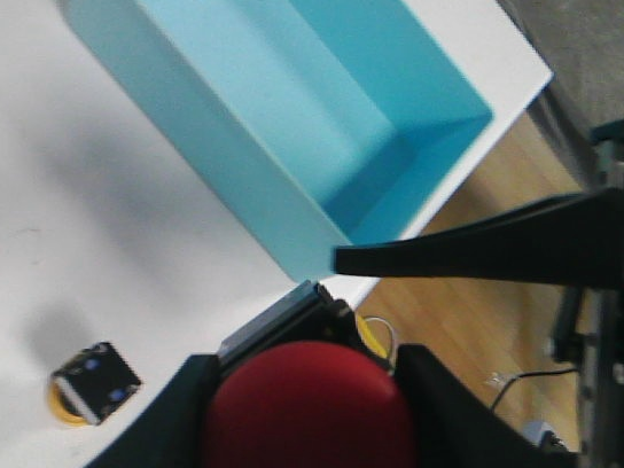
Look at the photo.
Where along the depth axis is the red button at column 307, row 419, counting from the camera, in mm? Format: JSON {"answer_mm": 88}
